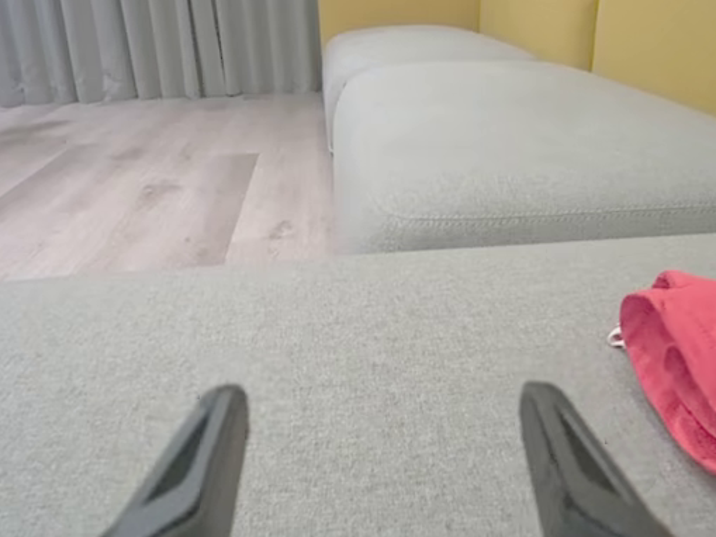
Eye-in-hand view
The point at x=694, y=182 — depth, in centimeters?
69.3 centimeters
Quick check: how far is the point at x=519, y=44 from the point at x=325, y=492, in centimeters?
212.2 centimeters
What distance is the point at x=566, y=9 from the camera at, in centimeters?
175.8 centimeters
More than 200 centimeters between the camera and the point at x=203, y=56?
yes
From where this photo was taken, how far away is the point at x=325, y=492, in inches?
9.3 inches
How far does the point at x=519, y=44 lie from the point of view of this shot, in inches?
84.8 inches
